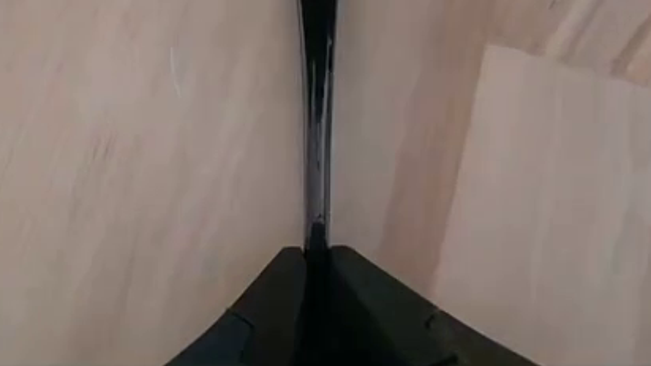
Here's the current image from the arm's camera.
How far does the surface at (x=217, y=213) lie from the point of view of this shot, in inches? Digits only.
4.7

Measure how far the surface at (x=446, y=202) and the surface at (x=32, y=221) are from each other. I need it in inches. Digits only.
3.8

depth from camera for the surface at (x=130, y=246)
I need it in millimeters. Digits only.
114

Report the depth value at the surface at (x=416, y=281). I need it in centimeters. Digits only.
12.1

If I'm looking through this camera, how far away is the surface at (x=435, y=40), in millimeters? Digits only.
135

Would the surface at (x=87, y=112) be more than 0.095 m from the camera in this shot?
yes

